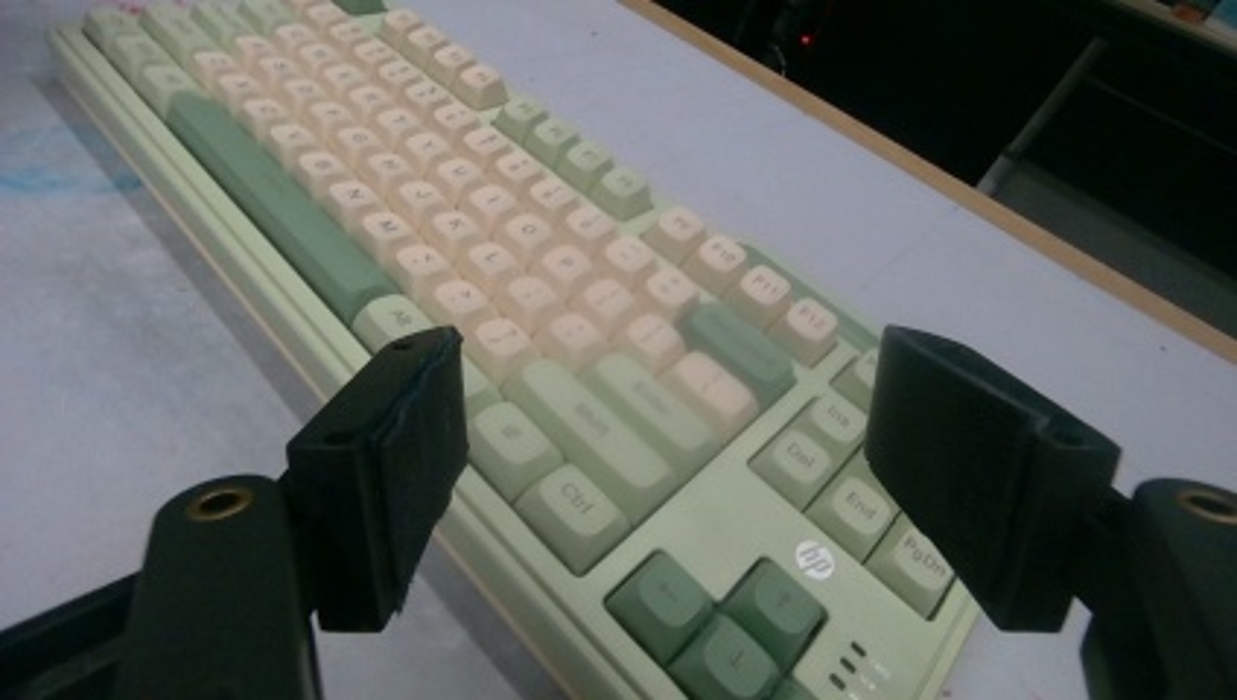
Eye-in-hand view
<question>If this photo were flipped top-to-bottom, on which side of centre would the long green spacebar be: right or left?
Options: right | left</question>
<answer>left</answer>
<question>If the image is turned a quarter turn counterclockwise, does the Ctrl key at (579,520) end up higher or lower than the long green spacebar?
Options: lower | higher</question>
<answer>higher</answer>
